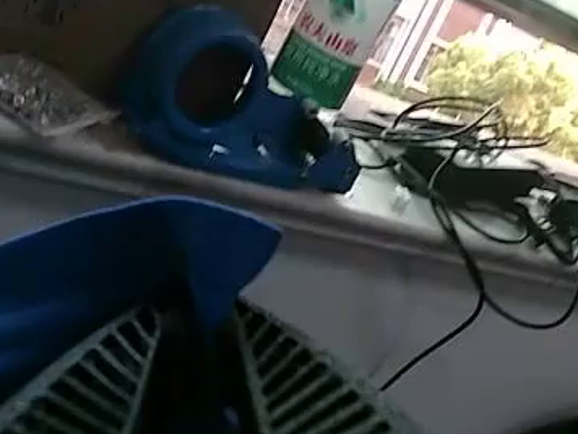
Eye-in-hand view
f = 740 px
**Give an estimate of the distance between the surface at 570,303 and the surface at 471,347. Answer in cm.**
9.5 centimetres

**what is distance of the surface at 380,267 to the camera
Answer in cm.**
56.8 centimetres

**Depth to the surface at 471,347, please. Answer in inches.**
25.6 inches

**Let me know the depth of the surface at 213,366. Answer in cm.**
12.9 centimetres

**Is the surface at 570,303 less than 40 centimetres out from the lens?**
no

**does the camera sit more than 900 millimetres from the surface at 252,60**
no

